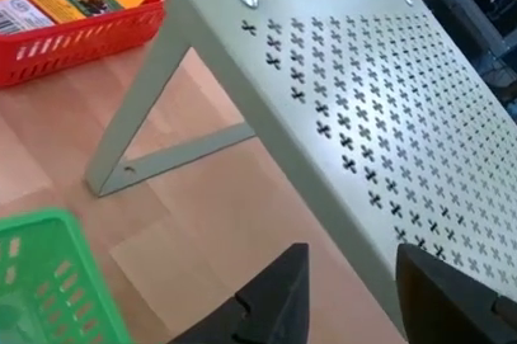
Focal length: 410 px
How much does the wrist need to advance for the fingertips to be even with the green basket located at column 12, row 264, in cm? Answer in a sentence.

Moving straight along its axis, the tool tip reaches the level of the green basket after 6.2 cm.

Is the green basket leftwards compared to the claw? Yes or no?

Yes

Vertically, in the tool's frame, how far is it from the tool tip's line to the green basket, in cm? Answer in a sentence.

To bring the jaws onto the green basket vertically in the wrist view, the gripper should travel 3.8 cm down.

